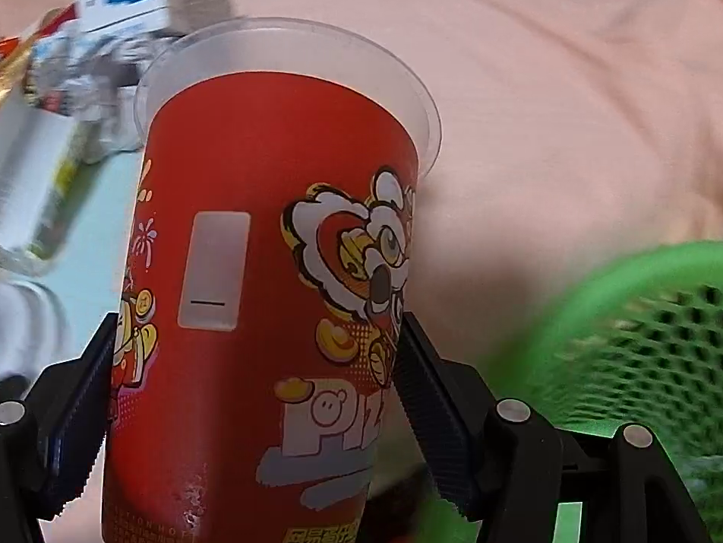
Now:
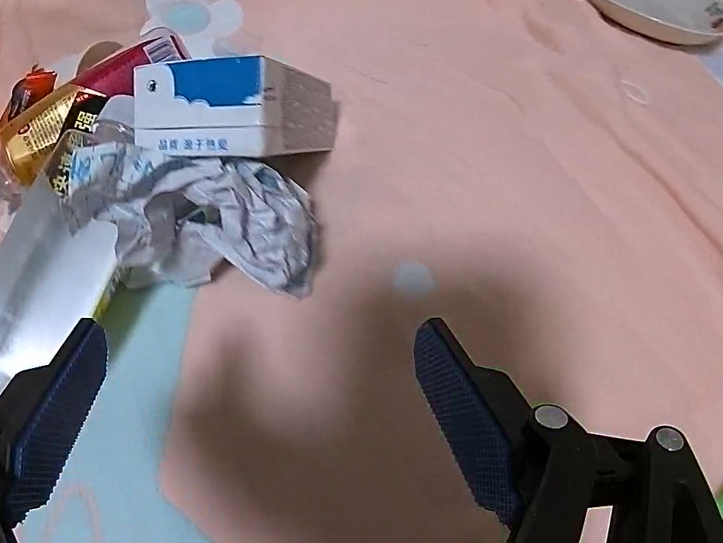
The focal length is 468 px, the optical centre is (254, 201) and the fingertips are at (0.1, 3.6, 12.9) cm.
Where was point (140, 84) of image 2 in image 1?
[81, 4]
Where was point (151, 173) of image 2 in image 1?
[92, 47]
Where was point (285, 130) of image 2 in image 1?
[189, 17]
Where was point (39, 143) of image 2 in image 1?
[12, 82]
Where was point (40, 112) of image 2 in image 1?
[11, 60]
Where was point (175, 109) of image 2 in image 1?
[106, 13]
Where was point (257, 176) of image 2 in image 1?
[167, 43]
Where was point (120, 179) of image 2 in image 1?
[70, 56]
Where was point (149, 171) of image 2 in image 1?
[91, 46]
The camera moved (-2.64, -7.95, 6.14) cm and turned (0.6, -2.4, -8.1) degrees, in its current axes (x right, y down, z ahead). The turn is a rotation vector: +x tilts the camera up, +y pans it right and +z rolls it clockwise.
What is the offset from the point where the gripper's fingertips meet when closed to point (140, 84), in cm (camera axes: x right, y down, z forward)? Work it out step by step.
In image 1: (81, 4)
Lens distortion: too large to triangulate
Estimated depth ~ 20.0 cm
Right of the camera ~ -5.1 cm
Down from the camera ~ -5.2 cm
From the fingertips = (right, down, depth) - fingertips = (-5.1, -5.2, 20.0) - (0.1, 3.6, 12.9) = (-5.2, -8.8, 7.1) cm
If I closed now, would that point be between the fingertips? no
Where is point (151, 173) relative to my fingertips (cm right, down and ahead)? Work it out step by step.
In image 1: (92, 47)
Lens distortion: too large to triangulate
Estimated depth ~ 17.6 cm
Right of the camera = (x - centre x) * depth / focal length = (151 - 254) * 17.6 / 468 = -3.9 cm
Down from the camera = (y - centre y) * depth / focal length = (173 - 201) * 17.6 / 468 = -1.1 cm
From the fingertips = (right, down, depth) - fingertips = (-3.9, -1.1, 17.6) - (0.1, 3.6, 12.9) = (-4.0, -4.7, 4.7) cm
If I closed now, would that point be between the fingertips? no
